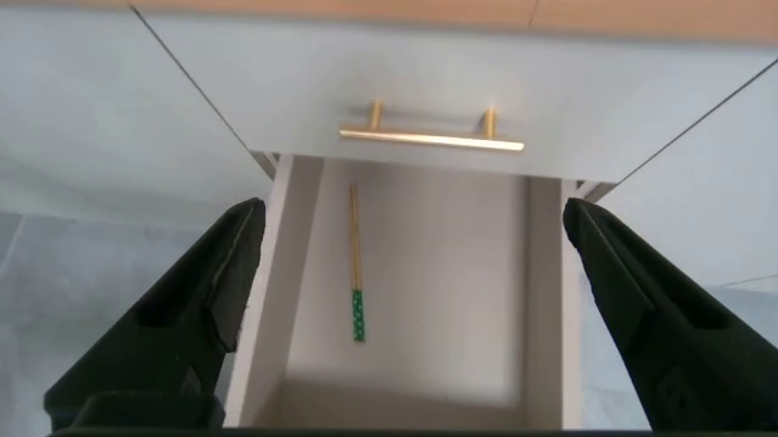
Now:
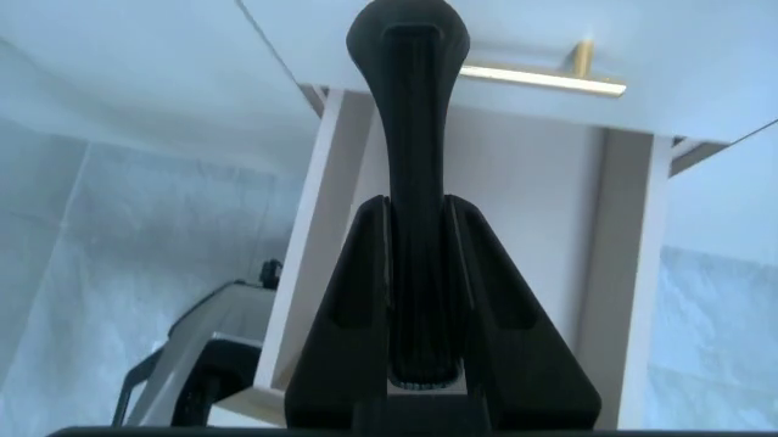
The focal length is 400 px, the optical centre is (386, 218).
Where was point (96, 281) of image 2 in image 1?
[25, 365]
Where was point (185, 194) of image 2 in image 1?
[132, 262]
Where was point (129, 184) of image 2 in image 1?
[69, 256]
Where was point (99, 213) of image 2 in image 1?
[32, 289]
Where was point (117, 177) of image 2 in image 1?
[55, 249]
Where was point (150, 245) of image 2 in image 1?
[91, 319]
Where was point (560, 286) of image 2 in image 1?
[502, 319]
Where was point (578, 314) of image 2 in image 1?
[520, 343]
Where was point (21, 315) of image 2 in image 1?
out of view
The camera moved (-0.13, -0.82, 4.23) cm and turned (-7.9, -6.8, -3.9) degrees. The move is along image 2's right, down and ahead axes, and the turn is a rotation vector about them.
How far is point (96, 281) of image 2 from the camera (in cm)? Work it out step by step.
Same point in image 1: (25, 365)
Lens distortion: small
With the camera's turn undone = (25, 365) rotated by (7.9, 6.8, 3.9) degrees = (107, 275)
Parallax in x = 107 − 96 = 11 px
Pixels from centre = 107 − 386 = -279 px
Depth = (focal length × move right − pixels from centre × move ahead) / parallax = (400 × (-0.13) − (-279) × 4.23) / 11 = (-52 − (-1180.17)) / 11 = 1128.17 / 11 = 102.6 cm
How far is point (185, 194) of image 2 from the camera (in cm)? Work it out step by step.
Same point in image 1: (132, 262)
Lens distortion: small
With the camera's turn undone = (132, 262) rotated by (7.9, 6.8, 3.9) degrees = (194, 191)
Parallax in x = 194 − 185 = 9 px, too small to triangulate
Depth ≈ 98.3 cm
